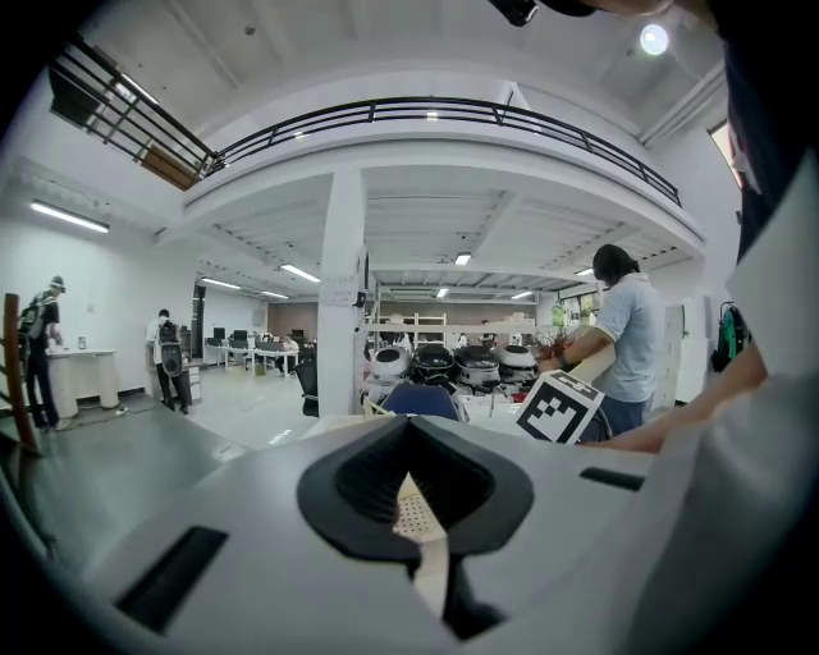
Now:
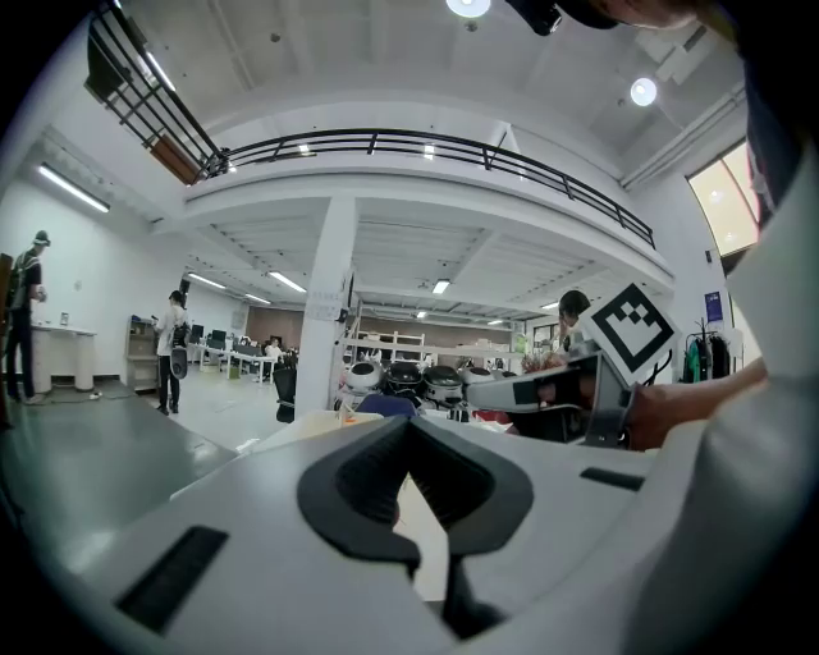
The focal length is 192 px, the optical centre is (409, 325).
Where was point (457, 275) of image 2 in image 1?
[478, 247]
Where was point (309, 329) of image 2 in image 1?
[324, 317]
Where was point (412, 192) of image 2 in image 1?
[422, 156]
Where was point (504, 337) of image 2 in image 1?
[530, 311]
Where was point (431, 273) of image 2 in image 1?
[450, 247]
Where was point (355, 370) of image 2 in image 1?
[379, 357]
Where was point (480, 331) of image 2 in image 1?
[504, 307]
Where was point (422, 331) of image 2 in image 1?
[444, 311]
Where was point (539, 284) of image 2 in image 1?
[565, 252]
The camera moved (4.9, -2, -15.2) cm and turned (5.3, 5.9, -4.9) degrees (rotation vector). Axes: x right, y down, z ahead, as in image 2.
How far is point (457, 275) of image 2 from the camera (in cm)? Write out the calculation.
Same point in image 1: (478, 247)
Lens distortion: small
Without the rotation = (478, 247) rotated by (-5.3, -5.9, 4.9) degrees = (460, 274)
Disparity in x = 460 - 457 = 3 px, too small to triangulate
Estimated depth: about 316.4 cm
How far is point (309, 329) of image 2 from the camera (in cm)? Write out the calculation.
Same point in image 1: (324, 317)
Lens distortion: small
Without the rotation = (324, 317) rotated by (-5.3, -5.9, 4.9) degrees = (300, 326)
Disparity in x = 300 - 309 = -9 px, too small to triangulate
Estimated depth: about 130.0 cm
